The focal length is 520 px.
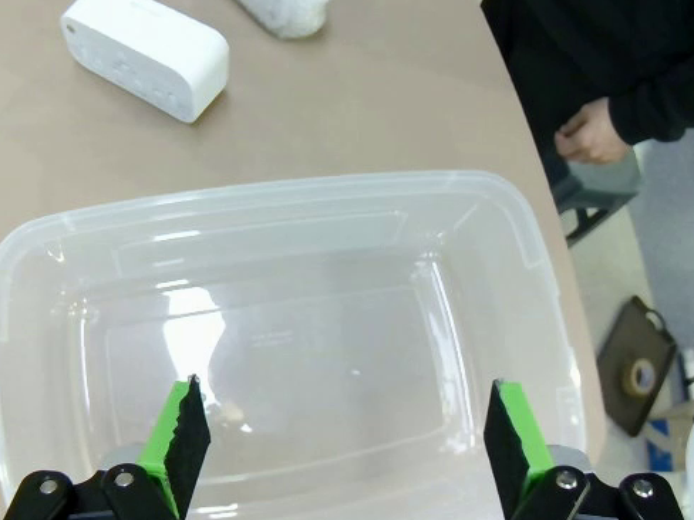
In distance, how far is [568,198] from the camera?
1.10 m

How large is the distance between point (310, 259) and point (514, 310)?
14.8cm

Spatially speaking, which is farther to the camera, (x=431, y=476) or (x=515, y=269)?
(x=431, y=476)

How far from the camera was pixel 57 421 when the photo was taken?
308 millimetres

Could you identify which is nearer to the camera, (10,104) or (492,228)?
(492,228)

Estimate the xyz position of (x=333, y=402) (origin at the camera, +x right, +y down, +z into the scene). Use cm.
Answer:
(-0.9, 10.1, 35.7)

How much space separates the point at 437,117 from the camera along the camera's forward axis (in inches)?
17.59

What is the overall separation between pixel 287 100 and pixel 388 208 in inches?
6.16

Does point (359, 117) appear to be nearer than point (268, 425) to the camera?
No

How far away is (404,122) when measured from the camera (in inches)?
17.22

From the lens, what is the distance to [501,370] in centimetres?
35.8

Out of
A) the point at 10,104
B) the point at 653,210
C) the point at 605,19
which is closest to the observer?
the point at 10,104

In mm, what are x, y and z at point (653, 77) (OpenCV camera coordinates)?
(384, -222, 537)

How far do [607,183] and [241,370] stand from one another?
1048 millimetres

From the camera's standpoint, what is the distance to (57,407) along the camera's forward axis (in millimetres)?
310

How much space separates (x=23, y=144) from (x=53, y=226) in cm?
16.3

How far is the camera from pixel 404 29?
0.47 metres

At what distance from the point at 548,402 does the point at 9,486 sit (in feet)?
1.05

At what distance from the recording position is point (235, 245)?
32.8 centimetres

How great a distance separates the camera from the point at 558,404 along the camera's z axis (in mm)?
299

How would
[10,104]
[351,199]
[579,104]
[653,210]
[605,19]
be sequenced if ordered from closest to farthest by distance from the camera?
1. [351,199]
2. [10,104]
3. [605,19]
4. [579,104]
5. [653,210]

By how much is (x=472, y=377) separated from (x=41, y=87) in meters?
0.43

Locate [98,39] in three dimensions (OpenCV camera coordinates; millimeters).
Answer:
(-184, -165, 330)
